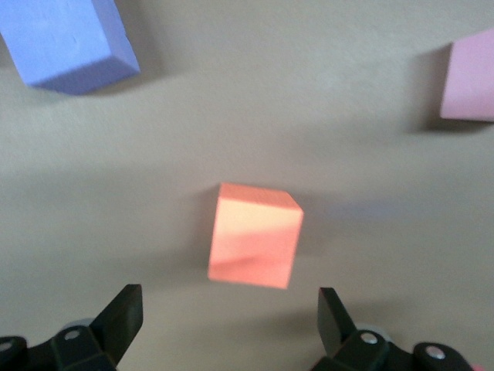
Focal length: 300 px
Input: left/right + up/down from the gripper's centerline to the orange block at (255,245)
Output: 1.5 centimeters right, 1.9 centimeters up
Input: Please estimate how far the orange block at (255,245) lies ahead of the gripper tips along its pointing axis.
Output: ~4.7 centimeters
